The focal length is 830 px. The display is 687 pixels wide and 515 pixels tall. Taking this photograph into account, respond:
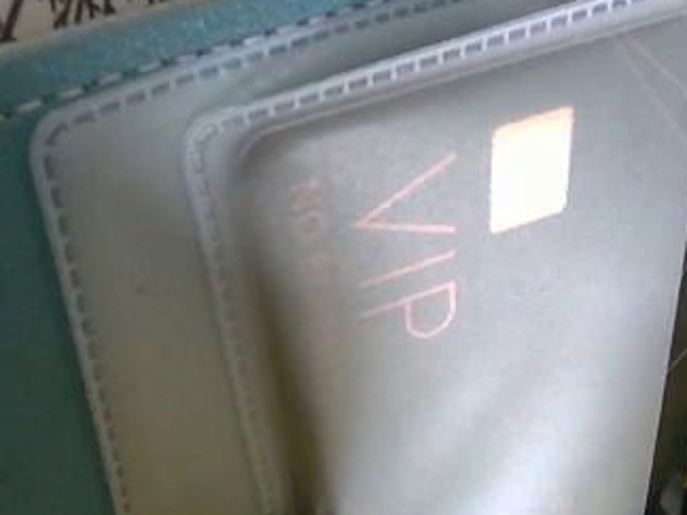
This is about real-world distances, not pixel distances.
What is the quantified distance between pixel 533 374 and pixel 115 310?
0.05 meters

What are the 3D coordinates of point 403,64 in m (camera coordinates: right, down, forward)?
(0.005, -0.016, 0.069)

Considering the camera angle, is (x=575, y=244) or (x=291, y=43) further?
(x=575, y=244)

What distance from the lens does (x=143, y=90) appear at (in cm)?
6.2

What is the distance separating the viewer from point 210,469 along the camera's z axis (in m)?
0.08

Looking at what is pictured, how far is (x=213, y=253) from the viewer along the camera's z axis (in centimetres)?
6.9

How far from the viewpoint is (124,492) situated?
0.08 meters

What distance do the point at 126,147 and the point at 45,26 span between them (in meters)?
0.01

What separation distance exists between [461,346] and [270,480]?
0.95 inches

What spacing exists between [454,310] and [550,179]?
16 mm

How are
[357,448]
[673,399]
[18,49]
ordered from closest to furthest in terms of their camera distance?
1. [18,49]
2. [357,448]
3. [673,399]

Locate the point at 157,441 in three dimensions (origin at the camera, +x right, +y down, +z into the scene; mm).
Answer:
(-17, 17, 75)

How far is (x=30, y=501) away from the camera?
2.79 inches

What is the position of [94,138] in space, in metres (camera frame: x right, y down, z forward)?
(-0.019, -0.009, 0.061)

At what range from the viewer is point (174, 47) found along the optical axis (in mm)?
62

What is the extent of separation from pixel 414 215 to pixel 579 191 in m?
0.02

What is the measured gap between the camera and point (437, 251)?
0.08 meters

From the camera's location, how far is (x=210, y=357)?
0.07 meters

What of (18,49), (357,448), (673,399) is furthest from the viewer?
(673,399)

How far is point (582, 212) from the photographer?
86mm

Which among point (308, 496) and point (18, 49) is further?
point (308, 496)

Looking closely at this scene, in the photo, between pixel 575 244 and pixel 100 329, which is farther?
pixel 575 244
